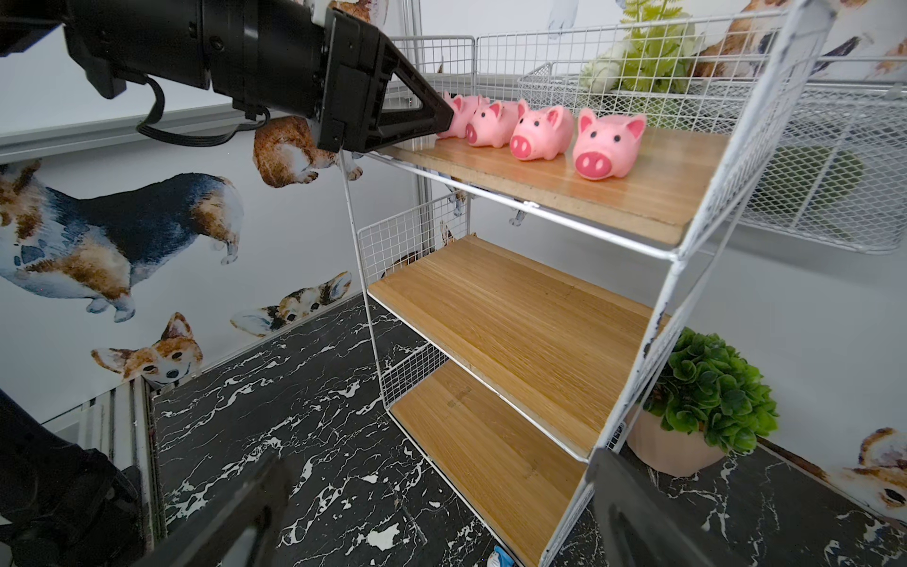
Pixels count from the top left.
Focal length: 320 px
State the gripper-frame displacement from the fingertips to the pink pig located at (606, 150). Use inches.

3.3 in to the right; 2.9 in up; 4.5 in forward

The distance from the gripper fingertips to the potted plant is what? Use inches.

approx. 15.3 in

